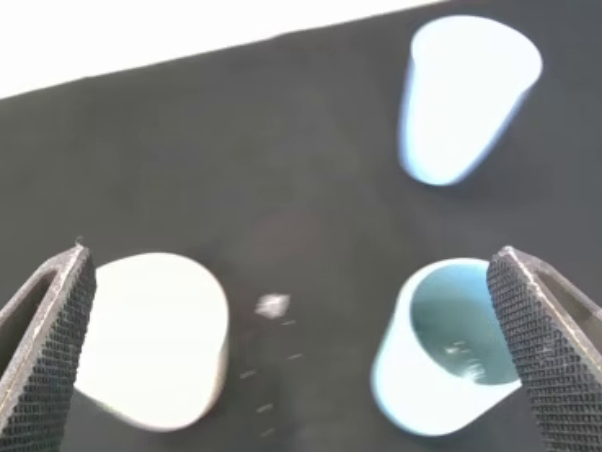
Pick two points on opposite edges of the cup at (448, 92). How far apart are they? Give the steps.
Real span ≈ 7.9 cm
Opposite edges: (408, 67), (504, 128)
Span in pixels = √((504 − 408)² + (128 − 67)²) = 114 px
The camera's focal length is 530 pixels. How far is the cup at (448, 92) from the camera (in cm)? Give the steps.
Depth = focal length × real span ÷ span in pixels = 530 × 7.9 ÷ 114 = 36.7 cm
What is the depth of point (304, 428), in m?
0.333
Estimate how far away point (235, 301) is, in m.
0.378
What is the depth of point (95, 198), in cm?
43.2
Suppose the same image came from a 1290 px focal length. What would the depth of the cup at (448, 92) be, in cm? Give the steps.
Depth = focal length × real span ÷ span in pixels = 1290 × 7.9 ÷ 114 = 89.4 cm
